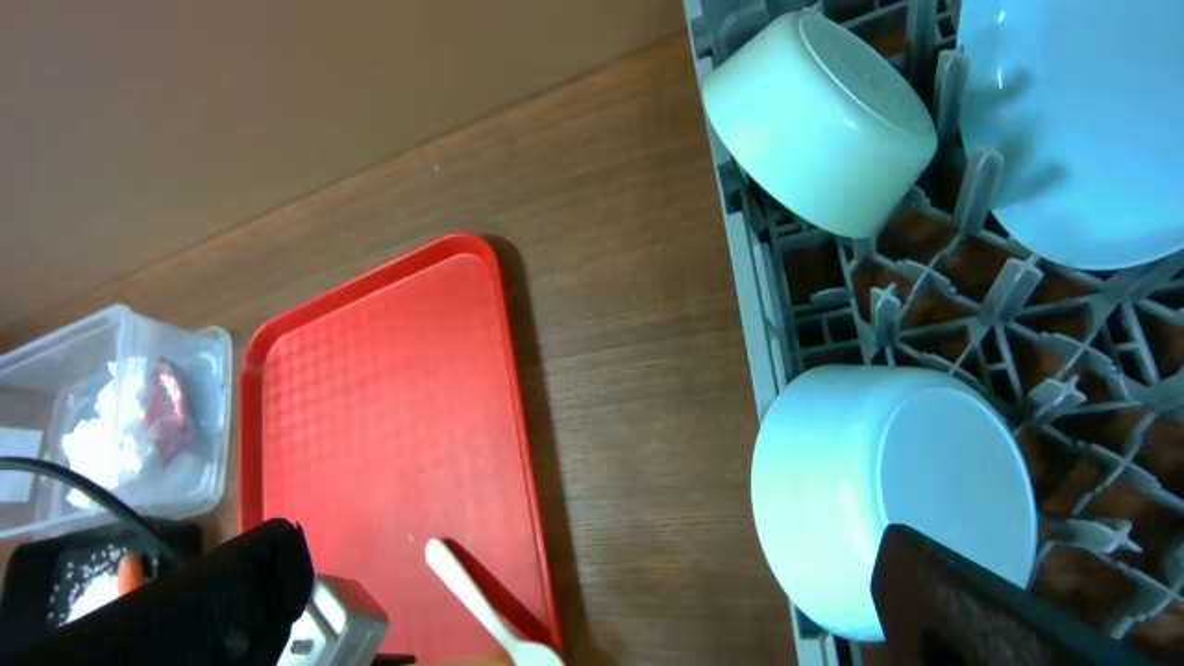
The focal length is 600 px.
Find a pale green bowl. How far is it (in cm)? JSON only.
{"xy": [813, 93], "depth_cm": 25.5}
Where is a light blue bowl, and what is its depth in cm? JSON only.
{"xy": [896, 491], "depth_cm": 21.0}
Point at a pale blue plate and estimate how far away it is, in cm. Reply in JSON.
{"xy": [1092, 128], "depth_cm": 26.5}
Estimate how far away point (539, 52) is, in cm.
46.2
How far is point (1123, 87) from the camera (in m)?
0.257
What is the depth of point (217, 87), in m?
0.464
